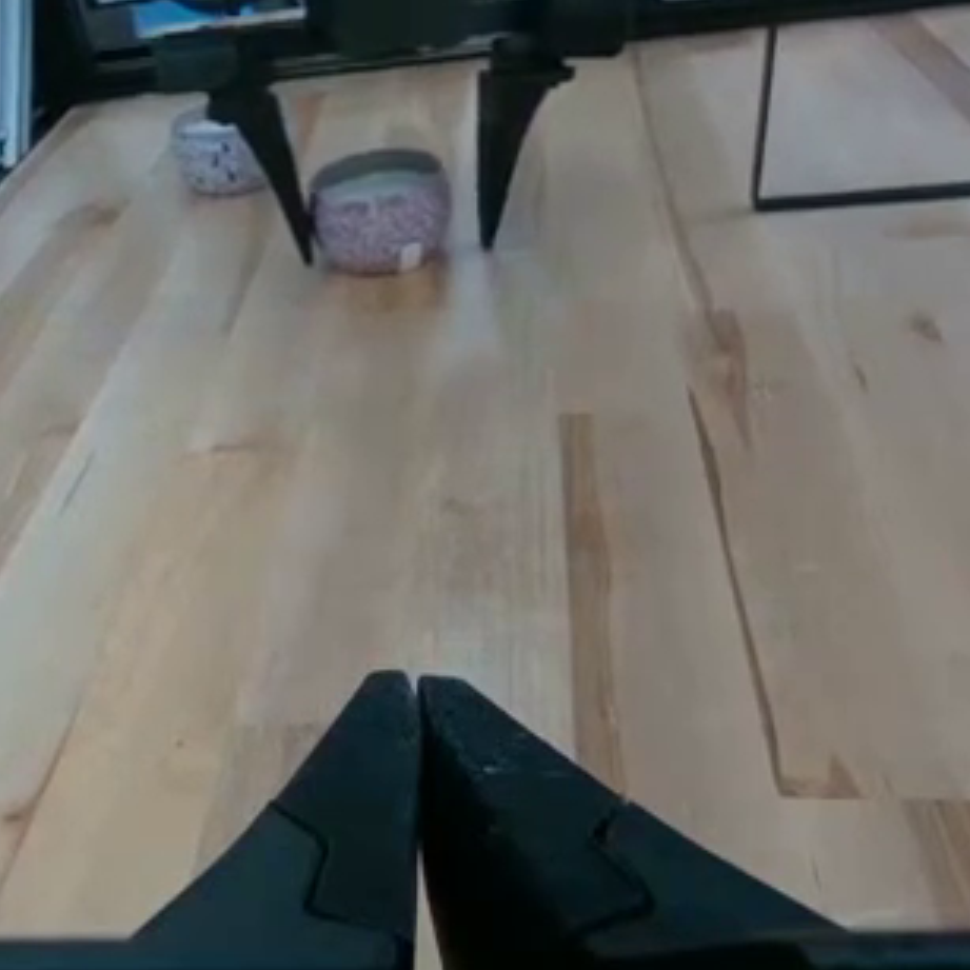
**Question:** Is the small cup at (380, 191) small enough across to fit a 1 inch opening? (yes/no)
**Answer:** no

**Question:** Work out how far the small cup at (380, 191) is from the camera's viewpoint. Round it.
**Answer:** The small cup at (380, 191) sits about 17 inches away.

